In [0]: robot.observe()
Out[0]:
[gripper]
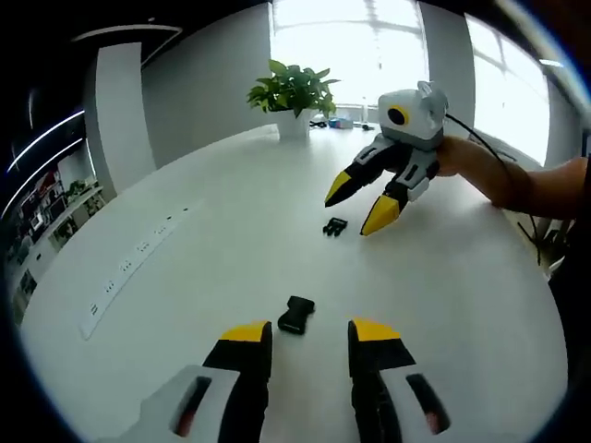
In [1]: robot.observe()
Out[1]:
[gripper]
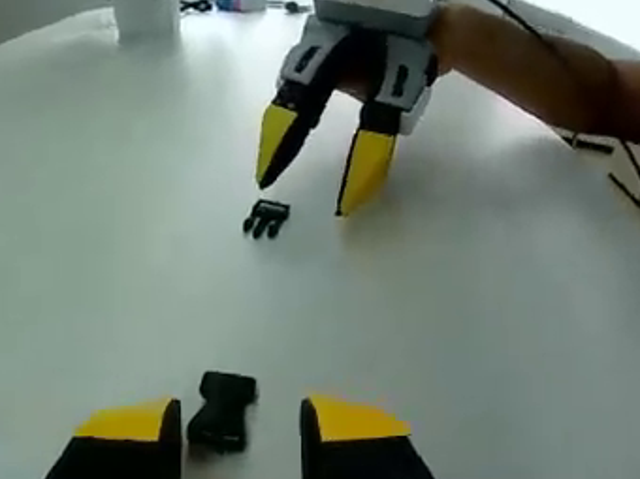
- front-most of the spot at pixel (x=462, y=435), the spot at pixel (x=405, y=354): spot at pixel (x=462, y=435)
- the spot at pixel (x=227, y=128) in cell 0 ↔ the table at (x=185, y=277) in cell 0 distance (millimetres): 2407
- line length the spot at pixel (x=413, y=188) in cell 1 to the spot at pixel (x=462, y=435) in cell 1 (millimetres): 172
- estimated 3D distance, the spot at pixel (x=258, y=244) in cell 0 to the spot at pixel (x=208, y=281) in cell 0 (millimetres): 70
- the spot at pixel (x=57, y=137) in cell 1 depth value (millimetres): 288
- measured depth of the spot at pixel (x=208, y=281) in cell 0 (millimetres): 170
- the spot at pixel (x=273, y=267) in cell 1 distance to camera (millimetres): 197
